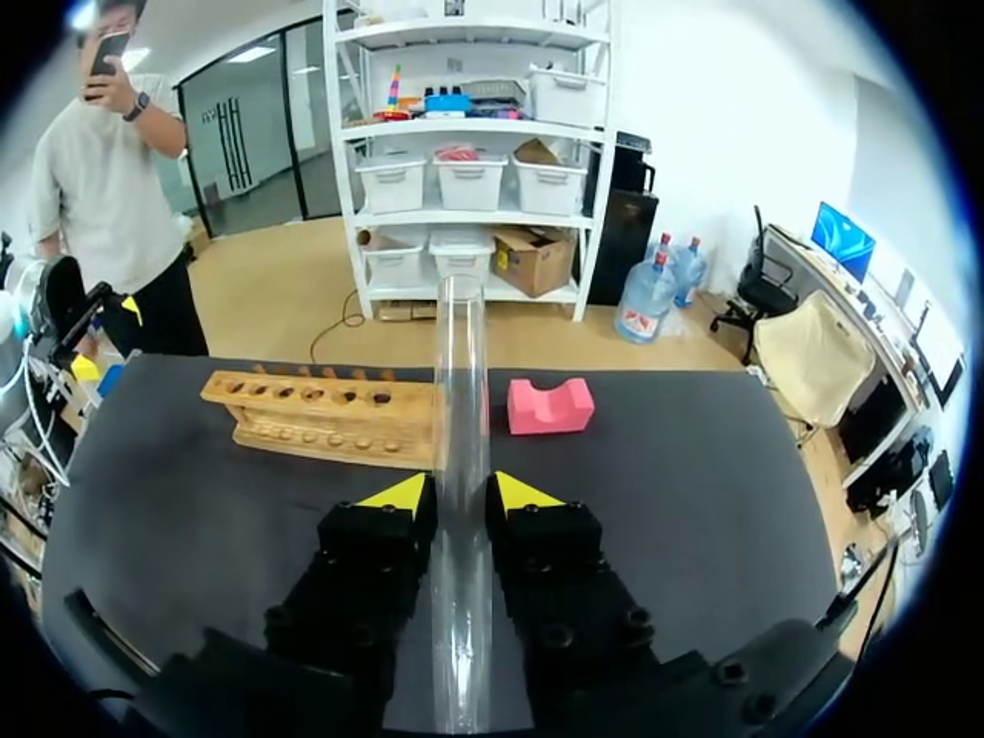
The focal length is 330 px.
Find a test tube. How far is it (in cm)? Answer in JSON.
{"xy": [458, 557], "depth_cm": 9.7}
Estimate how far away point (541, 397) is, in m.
0.325
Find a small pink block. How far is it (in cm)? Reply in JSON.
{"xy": [565, 408], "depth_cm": 31.1}
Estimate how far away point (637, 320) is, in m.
1.506
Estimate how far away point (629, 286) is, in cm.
148.4
